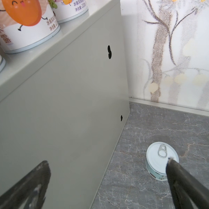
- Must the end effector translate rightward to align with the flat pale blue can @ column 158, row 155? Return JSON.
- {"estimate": true}
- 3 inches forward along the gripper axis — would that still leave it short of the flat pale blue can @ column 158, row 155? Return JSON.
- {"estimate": true}
